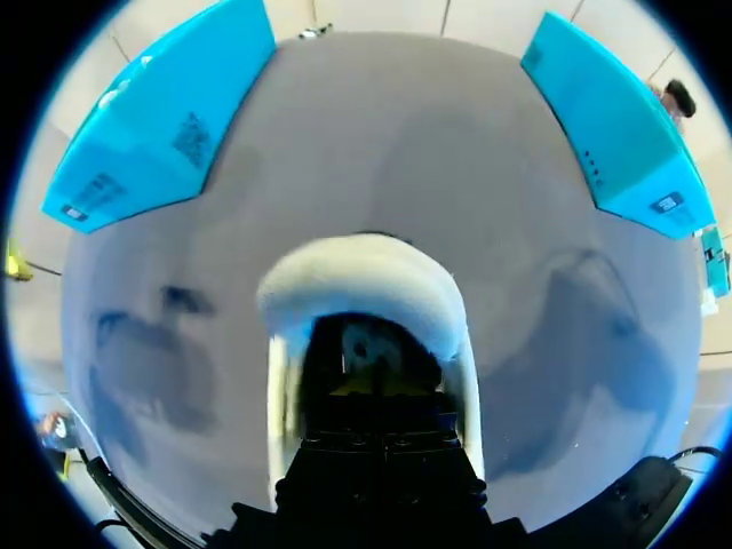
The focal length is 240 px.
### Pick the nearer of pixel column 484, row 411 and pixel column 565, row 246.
pixel column 484, row 411

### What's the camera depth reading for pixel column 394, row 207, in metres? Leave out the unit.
0.169

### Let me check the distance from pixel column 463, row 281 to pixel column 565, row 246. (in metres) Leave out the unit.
0.113

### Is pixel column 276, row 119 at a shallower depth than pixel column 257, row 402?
no

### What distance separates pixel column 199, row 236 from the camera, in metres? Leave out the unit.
0.162

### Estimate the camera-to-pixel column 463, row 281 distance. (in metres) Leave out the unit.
0.161

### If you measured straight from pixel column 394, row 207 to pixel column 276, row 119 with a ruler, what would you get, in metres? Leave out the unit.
0.159

